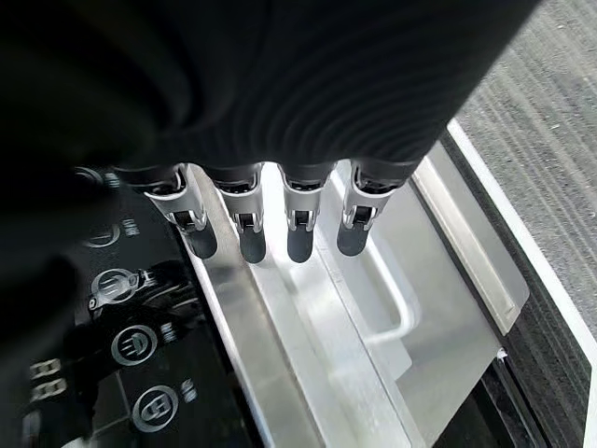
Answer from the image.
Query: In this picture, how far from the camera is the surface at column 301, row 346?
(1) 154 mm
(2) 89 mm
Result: 1
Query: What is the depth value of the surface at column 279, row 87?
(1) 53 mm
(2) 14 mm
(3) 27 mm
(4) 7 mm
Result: 1
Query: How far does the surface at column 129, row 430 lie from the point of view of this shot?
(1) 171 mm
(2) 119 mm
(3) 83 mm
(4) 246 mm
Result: 2
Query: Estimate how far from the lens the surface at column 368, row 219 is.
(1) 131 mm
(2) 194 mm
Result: 1
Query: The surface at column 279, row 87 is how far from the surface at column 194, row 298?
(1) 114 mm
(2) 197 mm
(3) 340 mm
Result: 1
